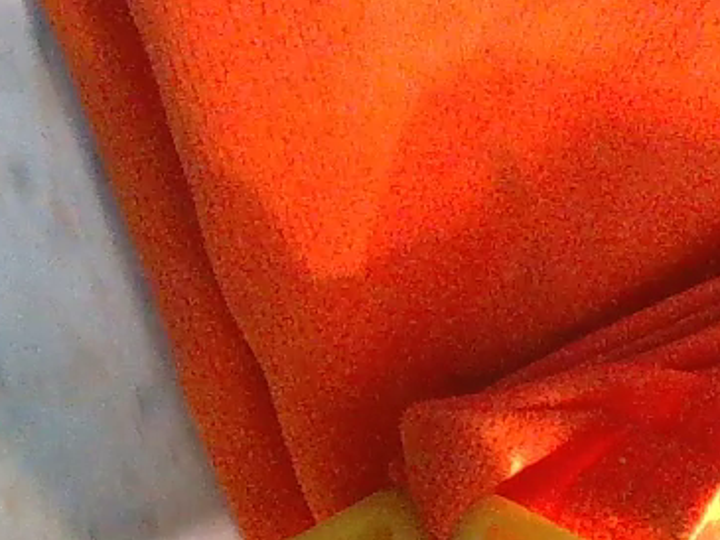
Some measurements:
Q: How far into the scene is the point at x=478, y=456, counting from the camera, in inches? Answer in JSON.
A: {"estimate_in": 3}
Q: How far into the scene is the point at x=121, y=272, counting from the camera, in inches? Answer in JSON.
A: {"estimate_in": 4}
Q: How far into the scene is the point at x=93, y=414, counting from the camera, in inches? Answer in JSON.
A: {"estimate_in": 4}
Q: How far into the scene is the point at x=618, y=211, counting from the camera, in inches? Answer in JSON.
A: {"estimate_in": 5}
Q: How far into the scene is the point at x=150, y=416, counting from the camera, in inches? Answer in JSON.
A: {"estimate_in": 4}
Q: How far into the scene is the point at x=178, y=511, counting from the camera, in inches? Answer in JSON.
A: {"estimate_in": 4}
